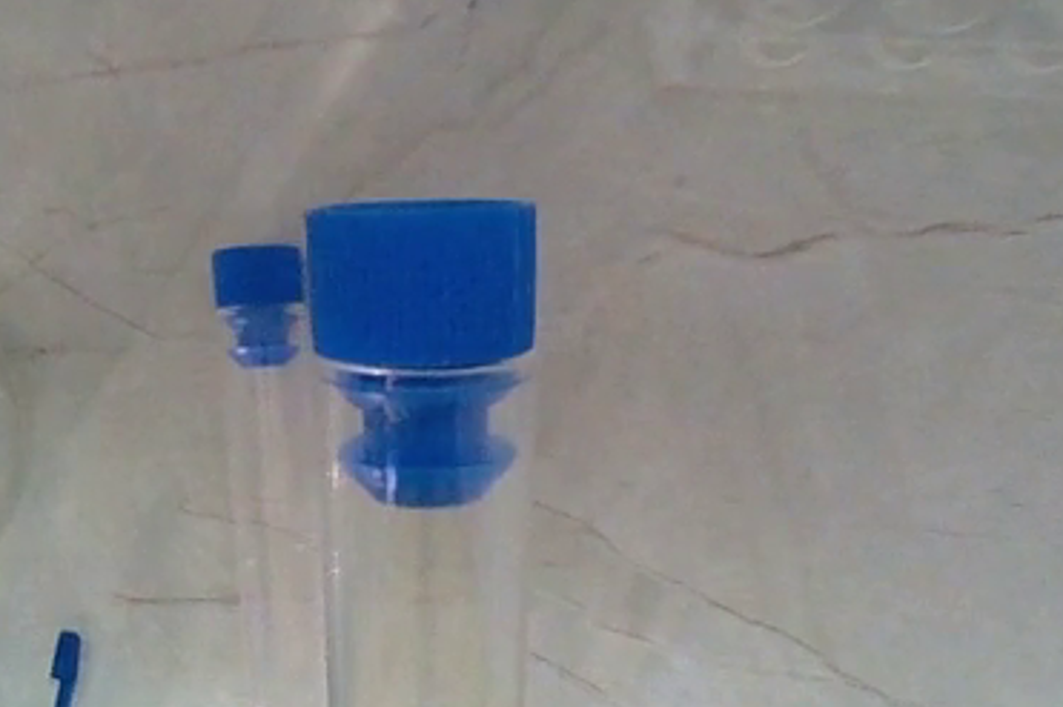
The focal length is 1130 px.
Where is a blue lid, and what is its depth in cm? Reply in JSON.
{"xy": [425, 281], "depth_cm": 7.3}
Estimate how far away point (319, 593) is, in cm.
20.2
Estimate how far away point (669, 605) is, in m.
0.19
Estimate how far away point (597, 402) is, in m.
0.19
